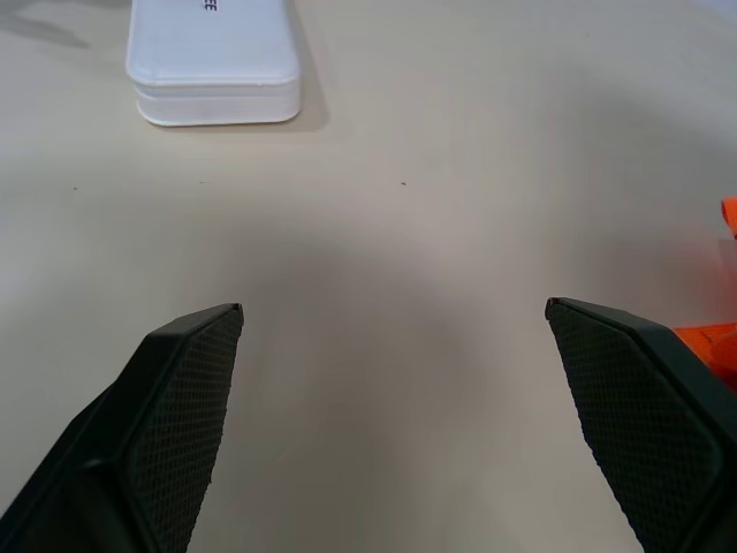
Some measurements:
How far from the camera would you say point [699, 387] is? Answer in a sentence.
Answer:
Point [699, 387] lies at roughly 62 millimetres from the camera.
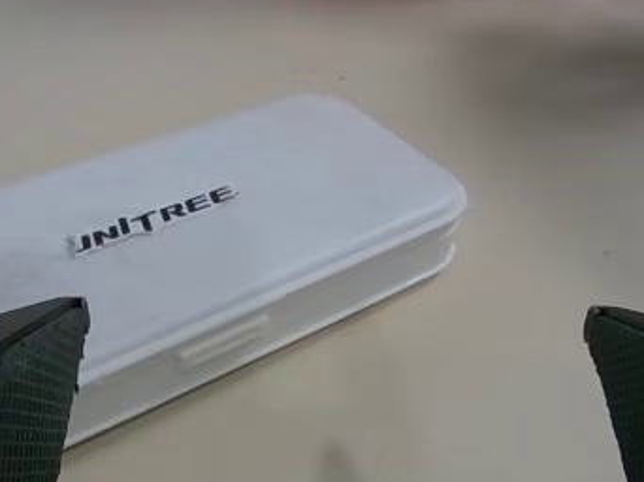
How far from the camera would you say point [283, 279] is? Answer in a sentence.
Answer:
Point [283, 279] lies at roughly 177 millimetres from the camera.
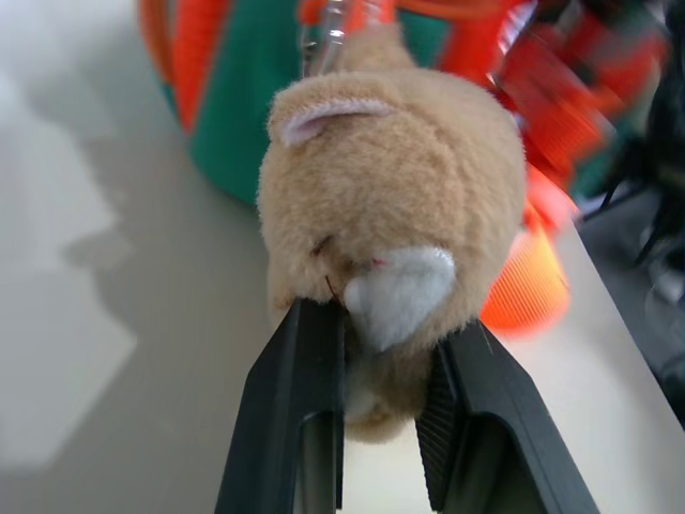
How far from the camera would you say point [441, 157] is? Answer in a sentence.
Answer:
Point [441, 157] lies at roughly 66 millimetres from the camera.
